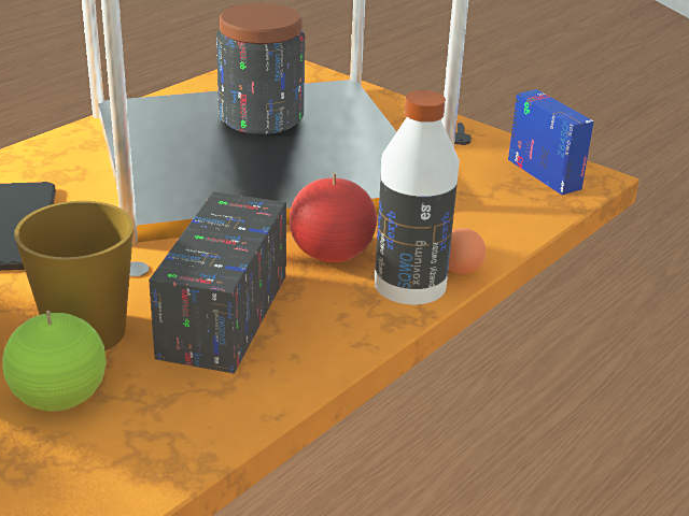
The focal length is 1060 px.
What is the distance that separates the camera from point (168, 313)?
2.500 ft

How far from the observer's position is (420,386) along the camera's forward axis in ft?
6.859

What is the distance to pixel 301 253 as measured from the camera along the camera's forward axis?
0.924m

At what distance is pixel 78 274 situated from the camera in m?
0.740

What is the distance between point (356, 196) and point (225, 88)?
0.256 meters

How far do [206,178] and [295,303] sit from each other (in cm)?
20.0

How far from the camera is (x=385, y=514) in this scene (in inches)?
70.68

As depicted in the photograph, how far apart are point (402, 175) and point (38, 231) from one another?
275 millimetres

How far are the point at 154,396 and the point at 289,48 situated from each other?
426 mm

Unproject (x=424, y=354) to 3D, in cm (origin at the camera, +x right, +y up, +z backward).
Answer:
(6.4, -7.6, -84.6)

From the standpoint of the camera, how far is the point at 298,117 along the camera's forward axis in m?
1.095

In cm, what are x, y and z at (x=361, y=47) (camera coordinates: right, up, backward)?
(1.9, 23.5, -119.1)

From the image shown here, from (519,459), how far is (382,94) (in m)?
0.930

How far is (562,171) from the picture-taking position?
1.021 metres

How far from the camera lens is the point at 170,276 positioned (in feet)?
2.471

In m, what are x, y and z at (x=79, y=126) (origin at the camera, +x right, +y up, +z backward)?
(-0.282, 0.140, -1.125)

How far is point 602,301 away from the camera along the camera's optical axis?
2.370 m
